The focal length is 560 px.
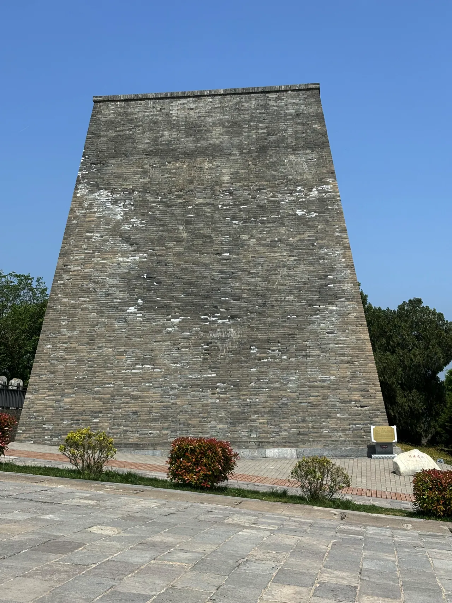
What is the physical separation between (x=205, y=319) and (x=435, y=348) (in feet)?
44.0

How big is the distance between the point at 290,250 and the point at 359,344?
11.3 ft

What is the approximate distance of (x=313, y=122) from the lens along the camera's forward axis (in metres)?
18.1

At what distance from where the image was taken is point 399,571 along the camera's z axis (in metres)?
4.91

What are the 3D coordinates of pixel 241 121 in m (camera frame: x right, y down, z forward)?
(0.52, -5.92, 18.47)

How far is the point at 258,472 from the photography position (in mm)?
12352

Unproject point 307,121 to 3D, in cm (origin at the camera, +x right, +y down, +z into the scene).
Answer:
(265, -582, 1816)

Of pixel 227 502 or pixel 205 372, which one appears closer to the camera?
pixel 227 502

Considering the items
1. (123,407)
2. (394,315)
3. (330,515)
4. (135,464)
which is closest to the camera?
(330,515)

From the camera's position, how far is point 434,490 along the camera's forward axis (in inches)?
323

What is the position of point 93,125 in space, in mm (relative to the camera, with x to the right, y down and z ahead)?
(-4471, -5914, 18844)

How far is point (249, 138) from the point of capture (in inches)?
716

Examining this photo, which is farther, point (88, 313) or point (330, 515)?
point (88, 313)

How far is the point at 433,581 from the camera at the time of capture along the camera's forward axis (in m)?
4.66

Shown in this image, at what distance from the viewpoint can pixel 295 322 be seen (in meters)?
15.9

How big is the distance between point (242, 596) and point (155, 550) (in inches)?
49.6

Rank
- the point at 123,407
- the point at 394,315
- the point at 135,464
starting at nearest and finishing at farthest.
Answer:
the point at 135,464, the point at 123,407, the point at 394,315

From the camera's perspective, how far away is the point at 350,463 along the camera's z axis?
13.8 m

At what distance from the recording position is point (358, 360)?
15367mm

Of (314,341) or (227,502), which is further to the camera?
(314,341)

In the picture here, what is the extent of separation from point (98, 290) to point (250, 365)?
5079mm

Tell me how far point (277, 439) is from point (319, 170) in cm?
833

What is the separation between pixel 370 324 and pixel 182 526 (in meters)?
23.1
